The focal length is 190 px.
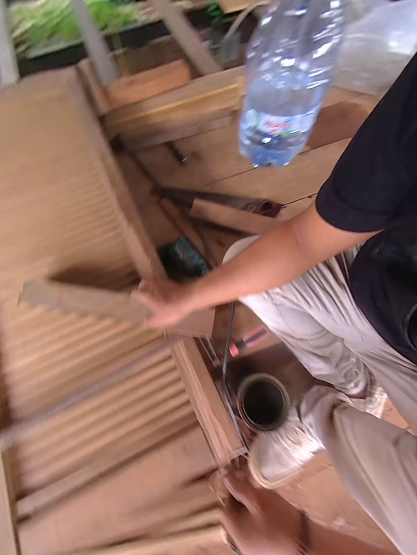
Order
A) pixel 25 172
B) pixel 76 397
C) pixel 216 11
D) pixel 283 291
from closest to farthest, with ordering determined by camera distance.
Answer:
1. pixel 283 291
2. pixel 76 397
3. pixel 25 172
4. pixel 216 11

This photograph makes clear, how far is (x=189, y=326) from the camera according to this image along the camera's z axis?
1.300 feet

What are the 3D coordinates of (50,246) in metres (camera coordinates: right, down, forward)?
(-0.439, -0.086, 0.523)

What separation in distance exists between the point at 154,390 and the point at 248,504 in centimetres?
24.3

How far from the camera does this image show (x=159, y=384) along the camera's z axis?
1.389 ft

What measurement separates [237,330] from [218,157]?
682 mm

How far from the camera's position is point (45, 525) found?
1.150 feet

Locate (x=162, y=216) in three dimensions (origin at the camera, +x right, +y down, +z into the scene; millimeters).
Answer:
(-172, -225, 698)

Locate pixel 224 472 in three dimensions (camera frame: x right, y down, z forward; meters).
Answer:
(0.038, 0.462, 0.446)

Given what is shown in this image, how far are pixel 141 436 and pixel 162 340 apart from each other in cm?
19.5

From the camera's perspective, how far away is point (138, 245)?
1.681 ft

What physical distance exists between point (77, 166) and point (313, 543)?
3.076 feet

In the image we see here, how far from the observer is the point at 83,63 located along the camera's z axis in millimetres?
705

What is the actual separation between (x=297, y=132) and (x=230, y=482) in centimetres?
87.0

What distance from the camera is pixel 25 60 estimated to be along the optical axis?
148.4cm

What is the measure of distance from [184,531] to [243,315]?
48.3cm

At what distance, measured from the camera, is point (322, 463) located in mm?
465

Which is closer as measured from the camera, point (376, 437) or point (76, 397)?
point (376, 437)

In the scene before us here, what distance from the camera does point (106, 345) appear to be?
445mm

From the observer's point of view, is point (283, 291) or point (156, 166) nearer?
point (283, 291)

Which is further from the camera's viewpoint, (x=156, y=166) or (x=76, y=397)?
(x=156, y=166)

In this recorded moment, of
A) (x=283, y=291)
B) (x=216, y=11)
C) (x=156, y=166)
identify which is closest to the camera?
(x=283, y=291)

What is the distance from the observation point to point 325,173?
2.416 feet
